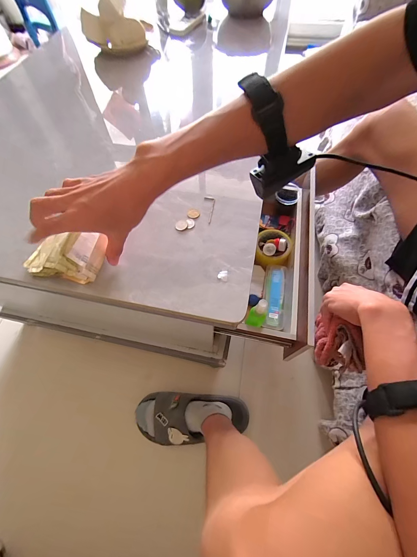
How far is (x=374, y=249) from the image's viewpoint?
0.601 m

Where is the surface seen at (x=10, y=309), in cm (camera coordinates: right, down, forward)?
(-57.9, 8.9, 71.0)

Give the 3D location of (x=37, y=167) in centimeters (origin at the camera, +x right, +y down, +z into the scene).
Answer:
(-130.6, -84.2, 185.4)

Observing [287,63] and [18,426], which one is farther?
[287,63]

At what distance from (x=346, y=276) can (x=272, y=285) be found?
0.253 meters

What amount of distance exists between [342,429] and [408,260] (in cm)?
40.6

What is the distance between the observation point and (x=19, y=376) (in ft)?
3.536

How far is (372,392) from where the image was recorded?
0.784 ft

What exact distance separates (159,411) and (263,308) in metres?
0.390

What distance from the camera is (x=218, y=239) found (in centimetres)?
36.8

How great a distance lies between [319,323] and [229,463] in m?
0.274

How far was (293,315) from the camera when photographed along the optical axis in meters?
0.515

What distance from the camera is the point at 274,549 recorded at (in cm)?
17.6

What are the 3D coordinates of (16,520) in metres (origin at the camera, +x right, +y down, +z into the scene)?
(-0.612, 0.767, 0.773)

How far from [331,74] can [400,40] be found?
50 mm

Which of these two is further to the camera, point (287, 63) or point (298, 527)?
point (287, 63)

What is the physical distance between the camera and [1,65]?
180.5 cm

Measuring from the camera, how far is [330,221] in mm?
802

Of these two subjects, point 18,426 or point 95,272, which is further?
point 18,426

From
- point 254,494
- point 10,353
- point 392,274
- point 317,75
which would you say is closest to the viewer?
point 317,75

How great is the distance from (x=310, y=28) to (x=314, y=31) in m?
0.041

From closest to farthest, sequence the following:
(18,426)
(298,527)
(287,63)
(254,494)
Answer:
(298,527) < (254,494) < (18,426) < (287,63)

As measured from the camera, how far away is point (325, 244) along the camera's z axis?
0.771 meters
